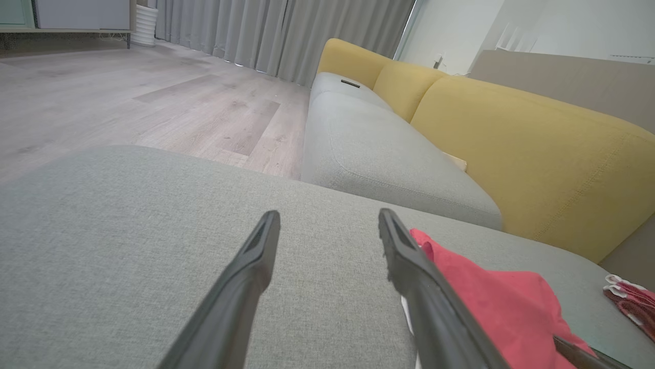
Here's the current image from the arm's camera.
**Pixel <355, 58> or pixel <113, 66>, which one's closer?**
pixel <113, 66>

**Pixel <339, 149> or pixel <373, 87>, which one's closer?**
pixel <339, 149>

**Pixel <500, 173> or pixel <116, 315>, which one's closer?**
pixel <116, 315>

**Guess how far pixel <284, 310> is from the lens.**
about 200 millimetres

**how far pixel <373, 87> from pixel <284, 310>**
about 2815 millimetres

**For the log: distance between pixel <500, 173> and pixel <116, 315>?**
about 1000 millimetres

